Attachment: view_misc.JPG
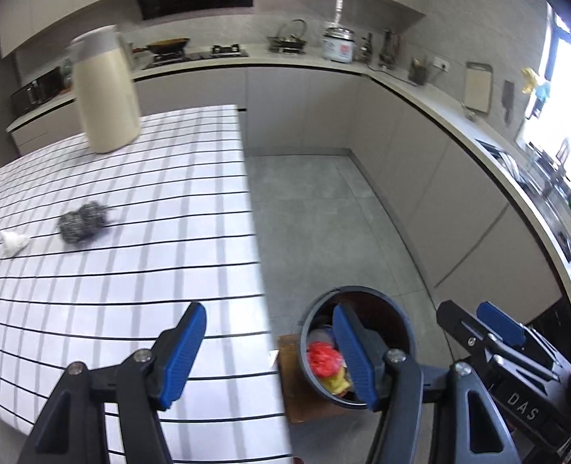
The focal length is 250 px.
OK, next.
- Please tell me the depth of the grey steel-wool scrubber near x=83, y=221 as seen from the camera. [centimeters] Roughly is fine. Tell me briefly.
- About 23 cm.
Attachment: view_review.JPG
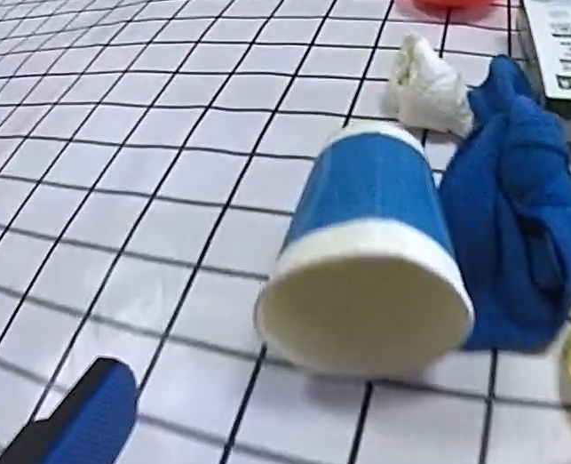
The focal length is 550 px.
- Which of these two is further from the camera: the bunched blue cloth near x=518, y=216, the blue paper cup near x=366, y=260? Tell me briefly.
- The bunched blue cloth.
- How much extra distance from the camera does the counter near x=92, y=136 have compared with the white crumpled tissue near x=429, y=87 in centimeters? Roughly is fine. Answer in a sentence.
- My estimate is 7 cm.
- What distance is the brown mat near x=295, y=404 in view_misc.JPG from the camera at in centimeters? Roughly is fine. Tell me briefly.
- 51 cm, roughly.
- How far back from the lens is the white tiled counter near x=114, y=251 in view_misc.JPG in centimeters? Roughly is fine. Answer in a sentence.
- It's about 24 cm away.
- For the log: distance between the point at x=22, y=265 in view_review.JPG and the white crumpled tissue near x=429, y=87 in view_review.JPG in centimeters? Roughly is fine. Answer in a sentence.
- It comes to 24 cm.
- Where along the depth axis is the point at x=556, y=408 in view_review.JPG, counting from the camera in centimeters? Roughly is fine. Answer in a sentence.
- It's roughly 18 cm from the lens.
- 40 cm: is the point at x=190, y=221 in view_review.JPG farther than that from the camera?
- no
